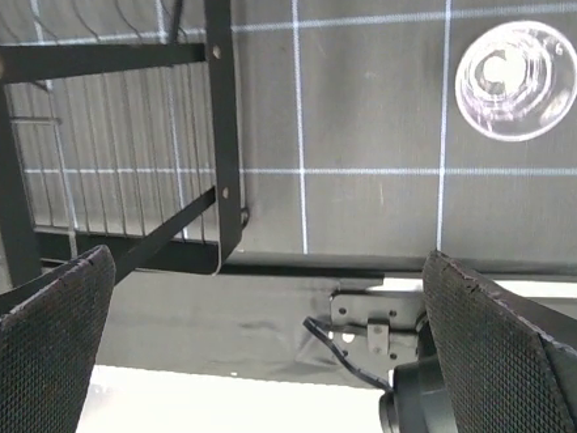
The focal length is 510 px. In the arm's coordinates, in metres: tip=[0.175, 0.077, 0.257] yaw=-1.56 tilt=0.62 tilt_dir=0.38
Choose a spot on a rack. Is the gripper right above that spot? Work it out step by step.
Rack: pixel (30, 136)
Going straight down, the gripper lands at: (356, 123)
Gap right in the picture ≈ -0.283 m
Gap up in the picture ≈ -0.022 m
Picture right, in the arm's axes = (cos(yaw), sin(yaw)) = (cos(-1.56), sin(-1.56)) = (0.011, -1.000)
Picture up, in the arm's axes = (-sin(yaw), cos(yaw)) = (1.000, 0.011)
Move = gap right × picture right + gap up × picture up = -0.283 × (0.011, -1.000) + (-0.022) × (1.000, 0.011) = (-0.025, 0.283) m
New position = tip + move = (0.175, 0.077) + (-0.025, 0.283) = (0.150, 0.360) m
Length of the move = √((-0.025)² + 0.283²) = 0.284 m
Lined up (within 0.02 m)? 0.284 ≥ 0.02, so no
